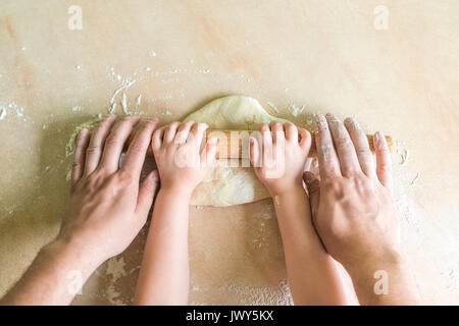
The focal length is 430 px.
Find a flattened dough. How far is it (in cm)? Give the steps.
Location: (233, 172)
Opposite edges: (226, 205), (236, 95)
Size in pixels = sqrt((236 - 226)**2 + (205 - 95)**2) = 110 px
Real size ~ 13.7 cm
Depth = focal length * real size / size in pixels = 430 * 13.7 / 110 = 53.6 cm
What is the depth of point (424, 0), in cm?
60.8
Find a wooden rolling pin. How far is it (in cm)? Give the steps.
Location: (241, 144)
Opposite edges: (126, 144), (392, 144)
Size in pixels = 392 - 126 = 266 px
Real size ~ 31.8 cm
Depth = focal length * real size / size in pixels = 430 * 31.8 / 266 = 51.4 cm
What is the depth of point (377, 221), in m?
0.484
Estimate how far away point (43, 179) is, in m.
0.548
